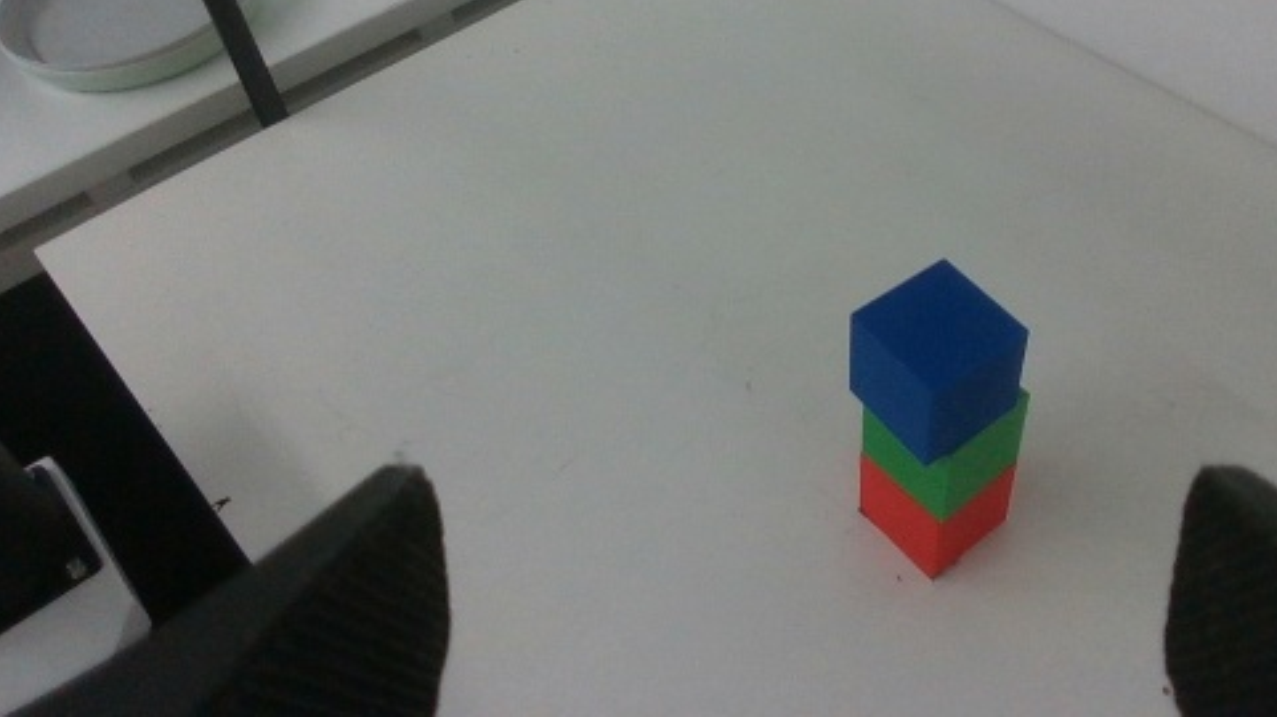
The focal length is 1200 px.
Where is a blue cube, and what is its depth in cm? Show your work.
Location: (935, 335)
Edges: (877, 298), (997, 418)
Apparent size = sqrt((997 - 877)^2 + (418 - 298)^2) = 170 px
True size ≈ 7.0 cm
Depth = focal length * true size / apparent size = 1200 * 7.0 / 170 = 49.4 cm
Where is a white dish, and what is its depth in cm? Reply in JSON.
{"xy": [102, 25], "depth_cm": 84.9}
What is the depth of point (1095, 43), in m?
0.81
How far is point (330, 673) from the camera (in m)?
0.09
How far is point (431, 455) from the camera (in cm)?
61.6
